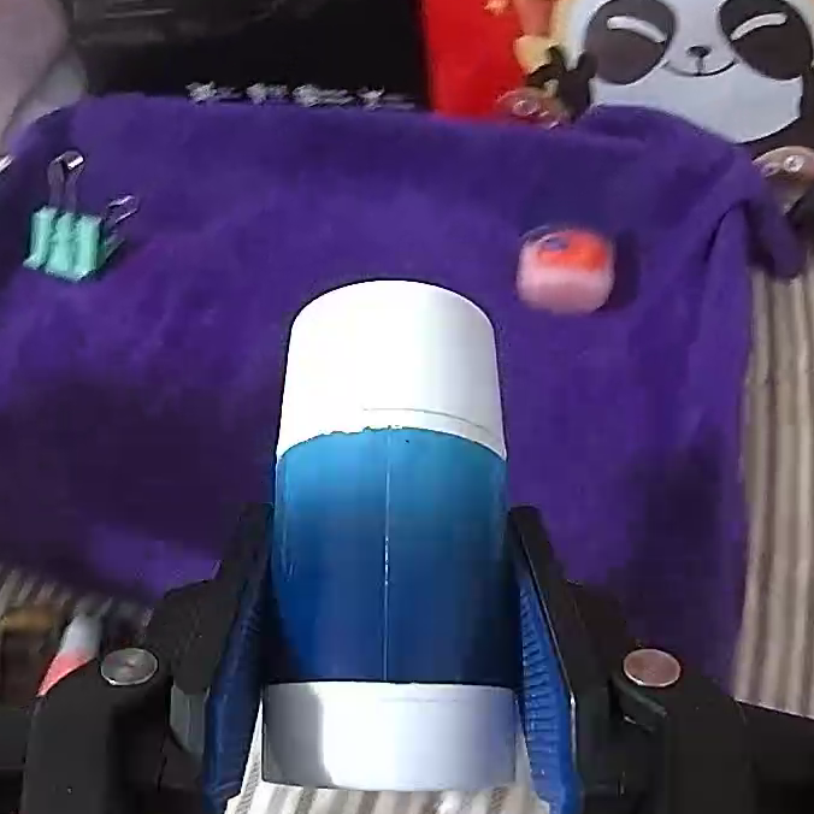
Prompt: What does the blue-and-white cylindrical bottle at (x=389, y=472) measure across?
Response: 3.4 cm

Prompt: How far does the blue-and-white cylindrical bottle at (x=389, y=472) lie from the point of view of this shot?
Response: 9.7 cm

